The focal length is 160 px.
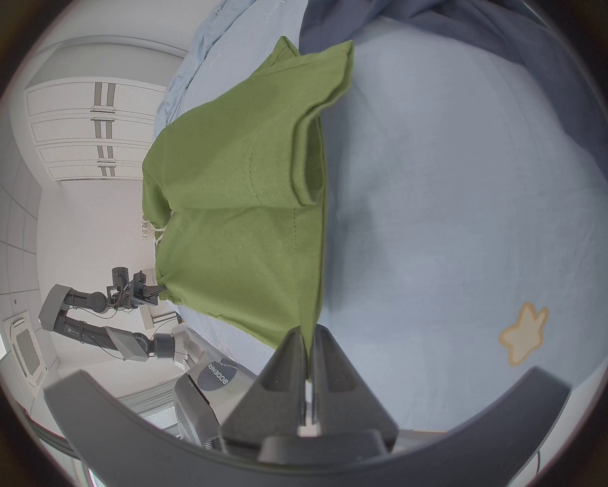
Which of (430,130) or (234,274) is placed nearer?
(430,130)

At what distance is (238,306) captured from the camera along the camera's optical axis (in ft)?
0.50

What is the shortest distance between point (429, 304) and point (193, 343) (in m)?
0.51

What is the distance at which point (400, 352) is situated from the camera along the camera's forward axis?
79 mm

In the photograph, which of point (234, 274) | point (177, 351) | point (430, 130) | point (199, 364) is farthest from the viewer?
point (177, 351)

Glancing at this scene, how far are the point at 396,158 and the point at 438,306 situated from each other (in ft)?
0.27

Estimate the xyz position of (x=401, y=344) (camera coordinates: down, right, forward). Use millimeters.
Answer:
(59, 58, 79)

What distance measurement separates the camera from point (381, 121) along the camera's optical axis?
0.08 metres

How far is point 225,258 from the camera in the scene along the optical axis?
164mm

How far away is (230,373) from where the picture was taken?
21.0 centimetres

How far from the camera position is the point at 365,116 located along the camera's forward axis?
3.19 inches

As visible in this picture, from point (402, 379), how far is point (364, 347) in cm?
3.5

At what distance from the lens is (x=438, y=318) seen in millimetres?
67

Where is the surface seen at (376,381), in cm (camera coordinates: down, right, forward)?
(9.5, 5.1, 8.7)

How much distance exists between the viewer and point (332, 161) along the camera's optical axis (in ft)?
0.32

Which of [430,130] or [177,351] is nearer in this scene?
[430,130]

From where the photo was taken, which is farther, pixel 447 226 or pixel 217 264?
pixel 217 264

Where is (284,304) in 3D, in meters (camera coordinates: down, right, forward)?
(0.048, -0.015, 0.124)

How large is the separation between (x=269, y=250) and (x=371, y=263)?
0.07 metres

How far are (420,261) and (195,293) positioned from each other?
262 millimetres

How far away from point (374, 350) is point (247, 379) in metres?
0.22

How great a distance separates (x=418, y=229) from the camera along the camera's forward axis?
2.85 inches

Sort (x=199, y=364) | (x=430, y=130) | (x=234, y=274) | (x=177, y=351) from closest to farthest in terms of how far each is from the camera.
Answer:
(x=430, y=130) < (x=234, y=274) < (x=199, y=364) < (x=177, y=351)
